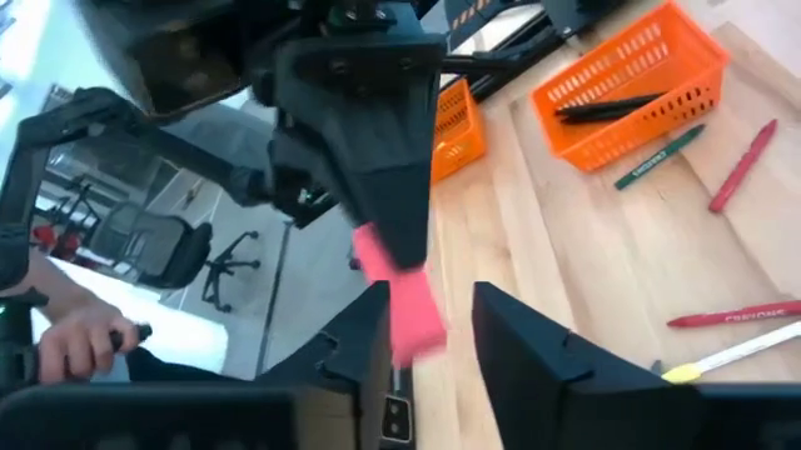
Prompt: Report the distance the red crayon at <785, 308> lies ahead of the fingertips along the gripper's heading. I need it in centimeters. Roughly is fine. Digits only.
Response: 14

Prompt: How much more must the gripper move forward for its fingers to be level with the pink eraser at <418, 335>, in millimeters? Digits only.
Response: 17

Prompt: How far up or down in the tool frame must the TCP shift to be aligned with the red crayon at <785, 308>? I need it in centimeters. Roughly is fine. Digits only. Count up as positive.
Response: -9

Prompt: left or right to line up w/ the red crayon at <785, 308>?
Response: right

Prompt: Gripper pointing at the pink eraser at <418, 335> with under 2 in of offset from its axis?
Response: Yep.

